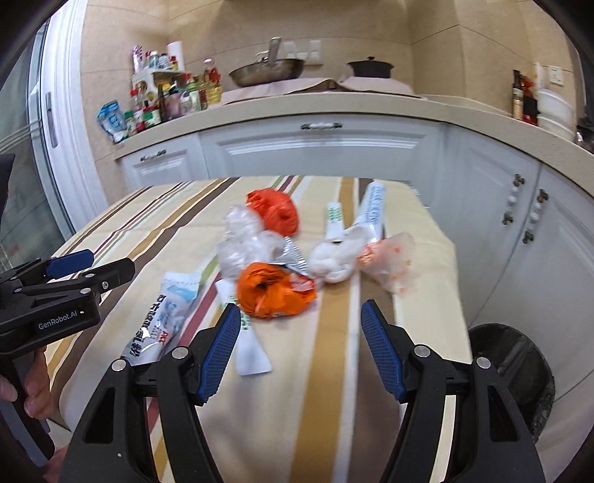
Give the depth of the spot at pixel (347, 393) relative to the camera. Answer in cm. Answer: 12.1
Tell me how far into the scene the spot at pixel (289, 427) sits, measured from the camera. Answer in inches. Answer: 4.1
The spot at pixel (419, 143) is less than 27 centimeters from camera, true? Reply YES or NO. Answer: NO
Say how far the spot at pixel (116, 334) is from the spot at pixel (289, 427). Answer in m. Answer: 0.185
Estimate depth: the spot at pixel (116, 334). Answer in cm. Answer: 15.9
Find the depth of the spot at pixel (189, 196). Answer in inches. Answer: 16.6
